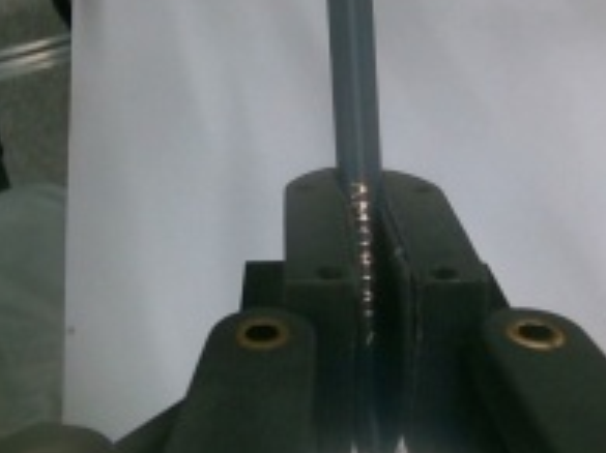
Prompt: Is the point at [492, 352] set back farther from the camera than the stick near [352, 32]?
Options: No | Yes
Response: No

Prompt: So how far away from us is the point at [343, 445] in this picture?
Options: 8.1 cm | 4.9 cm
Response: 8.1 cm

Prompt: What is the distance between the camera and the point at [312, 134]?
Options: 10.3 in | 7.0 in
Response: 10.3 in

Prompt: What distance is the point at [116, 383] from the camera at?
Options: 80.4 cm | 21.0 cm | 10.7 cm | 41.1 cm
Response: 21.0 cm

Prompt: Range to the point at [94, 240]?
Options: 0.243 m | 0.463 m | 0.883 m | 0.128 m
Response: 0.243 m

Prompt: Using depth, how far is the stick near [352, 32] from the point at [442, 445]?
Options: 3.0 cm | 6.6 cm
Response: 6.6 cm

